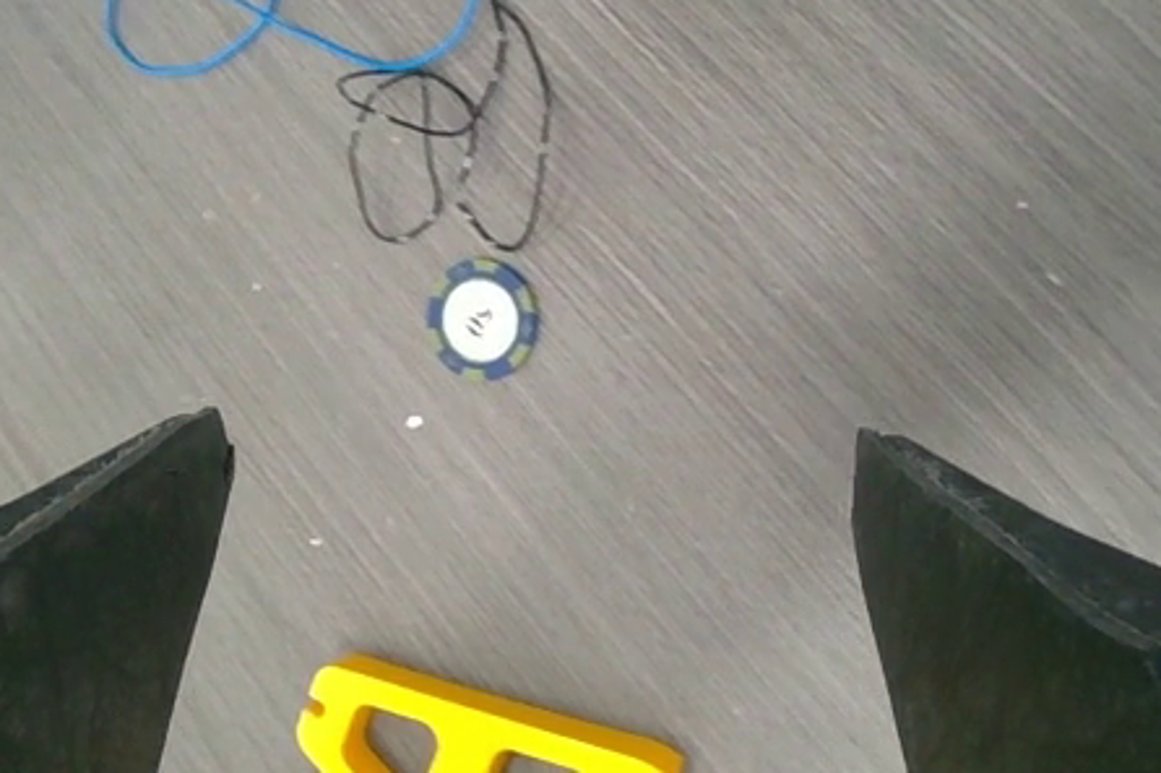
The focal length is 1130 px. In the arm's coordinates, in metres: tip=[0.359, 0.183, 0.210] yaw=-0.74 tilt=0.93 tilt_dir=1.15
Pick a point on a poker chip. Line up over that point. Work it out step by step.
Poker chip: pixel (482, 313)
Where the gripper would land: (806, 372)
Offset right in the picture ≈ -0.105 m
Offset up in the picture ≈ 0.016 m
Picture right, in the arm's axes = (cos(yaw), sin(yaw)) = (cos(-0.74), sin(-0.74)) = (0.738, -0.674)
Picture up, in the arm's axes = (-sin(yaw), cos(yaw)) = (0.674, 0.738)
Move = offset right * picture right + offset up * picture up = -0.105 * (0.738, -0.674) + 0.016 * (0.674, 0.738) = (-0.067, 0.083) m
New position = tip + move = (0.359, 0.183) + (-0.067, 0.083) = (0.292, 0.266) m
Distance to move = sqrt((-0.067)^2 + 0.083^2) = 0.107 m
Lined up to begin with (within 0.02 m)? 0.107 >= 0.02, so no
